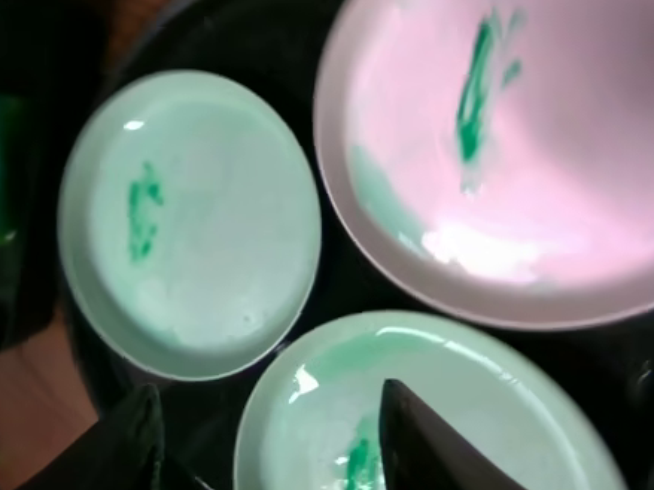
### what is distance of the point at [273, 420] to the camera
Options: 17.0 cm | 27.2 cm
27.2 cm

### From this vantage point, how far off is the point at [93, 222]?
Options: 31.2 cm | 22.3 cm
31.2 cm

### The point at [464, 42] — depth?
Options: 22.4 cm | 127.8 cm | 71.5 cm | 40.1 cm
22.4 cm

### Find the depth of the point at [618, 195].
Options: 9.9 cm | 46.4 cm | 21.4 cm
21.4 cm

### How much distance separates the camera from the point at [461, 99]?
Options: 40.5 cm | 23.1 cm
23.1 cm

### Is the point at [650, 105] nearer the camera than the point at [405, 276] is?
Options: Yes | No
Yes

